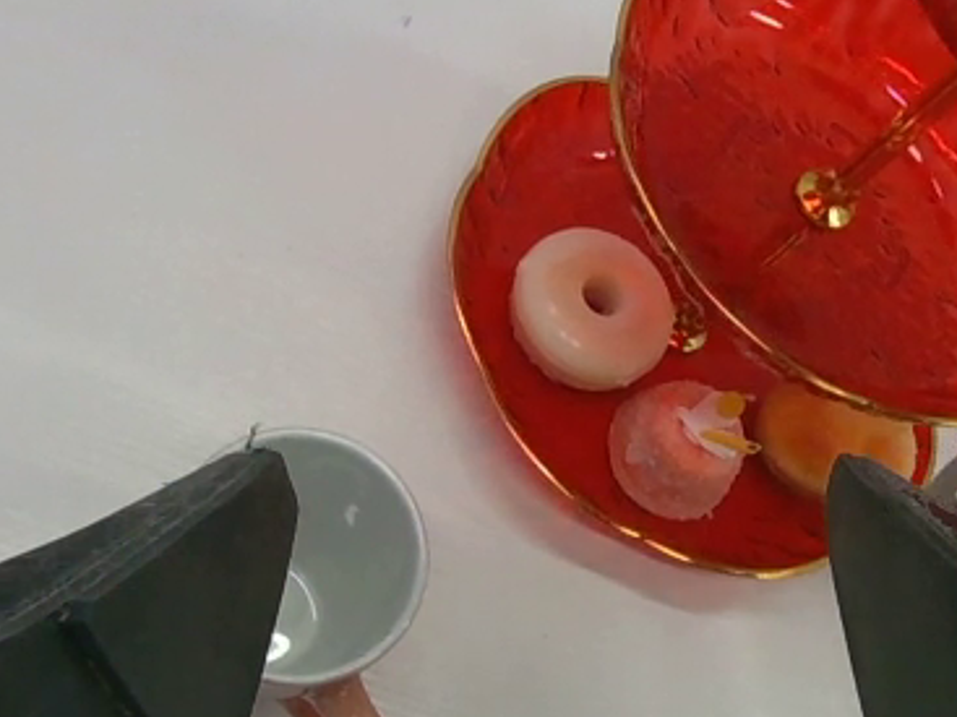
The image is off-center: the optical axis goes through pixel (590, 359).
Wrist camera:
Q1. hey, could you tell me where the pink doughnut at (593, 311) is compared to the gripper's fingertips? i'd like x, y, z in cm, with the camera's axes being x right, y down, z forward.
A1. (0.6, -3.5, 25.8)

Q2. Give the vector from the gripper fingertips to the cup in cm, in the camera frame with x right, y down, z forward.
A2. (-6.4, 4.9, 14.9)

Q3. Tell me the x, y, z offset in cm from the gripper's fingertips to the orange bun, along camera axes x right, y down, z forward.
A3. (9.4, 1.3, 27.4)

